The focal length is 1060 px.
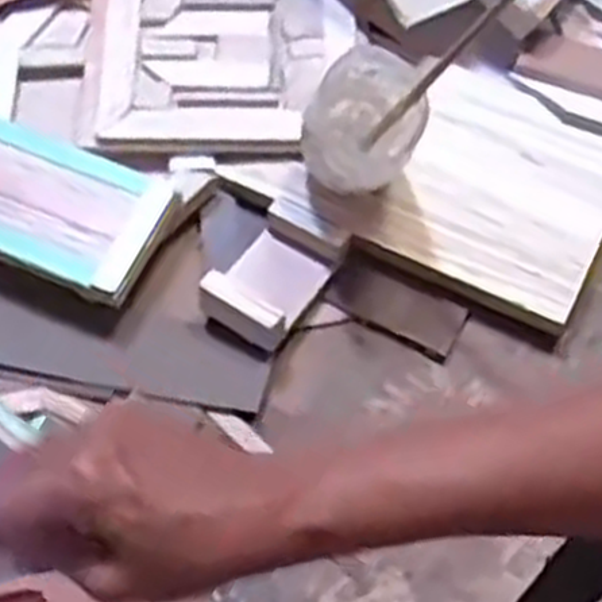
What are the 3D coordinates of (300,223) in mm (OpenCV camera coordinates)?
(0, -46, 622)

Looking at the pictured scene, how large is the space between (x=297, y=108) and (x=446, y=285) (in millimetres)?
143

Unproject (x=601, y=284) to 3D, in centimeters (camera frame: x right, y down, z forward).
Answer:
(17.9, -1.0, 62.4)

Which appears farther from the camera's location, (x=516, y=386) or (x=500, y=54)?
(x=500, y=54)

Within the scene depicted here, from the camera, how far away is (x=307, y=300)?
617 millimetres

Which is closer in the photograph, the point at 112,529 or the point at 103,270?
the point at 112,529

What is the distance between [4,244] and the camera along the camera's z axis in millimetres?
606

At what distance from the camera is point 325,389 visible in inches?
23.70

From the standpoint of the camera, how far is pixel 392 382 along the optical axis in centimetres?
60.4

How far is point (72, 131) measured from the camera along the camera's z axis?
2.098 ft

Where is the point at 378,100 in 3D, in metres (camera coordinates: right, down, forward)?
(0.046, -0.119, 0.623)

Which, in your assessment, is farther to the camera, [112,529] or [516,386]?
[516,386]

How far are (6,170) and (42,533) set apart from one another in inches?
11.87

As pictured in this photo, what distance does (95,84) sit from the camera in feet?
2.160

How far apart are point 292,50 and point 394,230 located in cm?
13.8

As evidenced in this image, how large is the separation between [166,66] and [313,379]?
0.713 ft

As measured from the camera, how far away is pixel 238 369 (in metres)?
0.598

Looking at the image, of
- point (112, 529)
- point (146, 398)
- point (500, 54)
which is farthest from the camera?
point (500, 54)

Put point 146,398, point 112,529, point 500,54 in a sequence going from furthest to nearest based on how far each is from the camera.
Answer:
point 500,54 > point 146,398 > point 112,529

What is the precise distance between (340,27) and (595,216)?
20.4cm

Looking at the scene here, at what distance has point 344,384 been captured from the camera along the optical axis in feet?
1.983

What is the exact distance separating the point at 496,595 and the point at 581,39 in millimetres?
378

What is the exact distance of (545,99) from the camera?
2.167 feet
